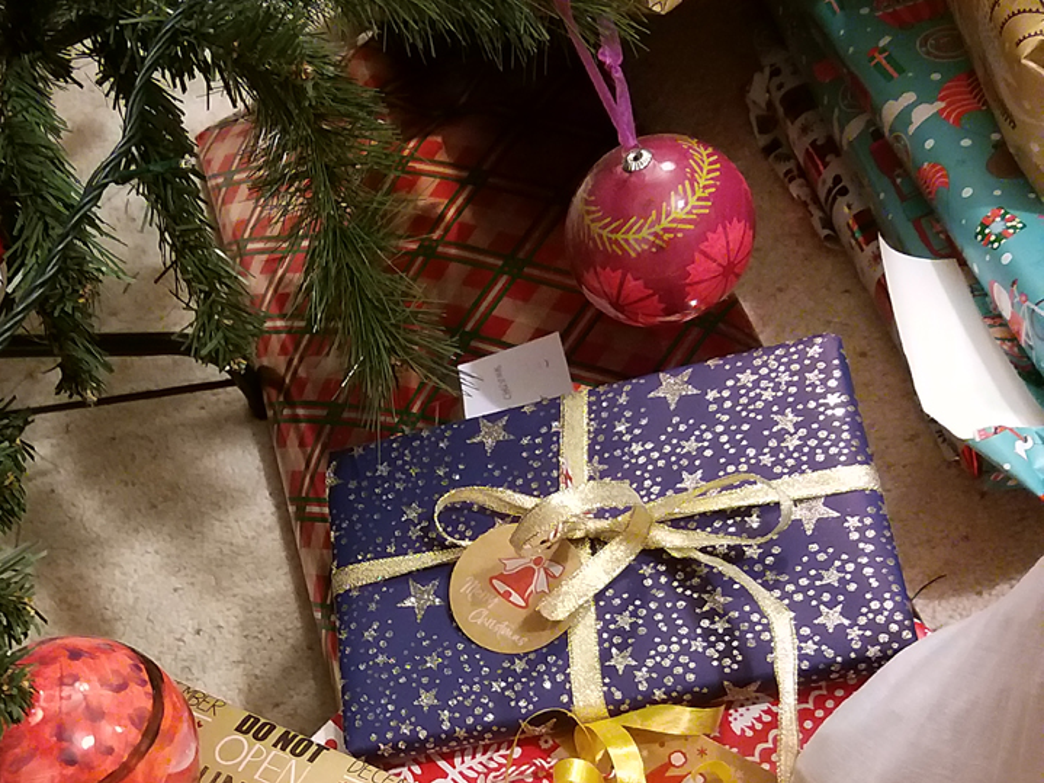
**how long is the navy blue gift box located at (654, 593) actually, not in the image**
0.201 m

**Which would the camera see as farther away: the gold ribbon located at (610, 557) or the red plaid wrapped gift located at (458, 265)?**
The red plaid wrapped gift

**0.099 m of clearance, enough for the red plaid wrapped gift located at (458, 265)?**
No

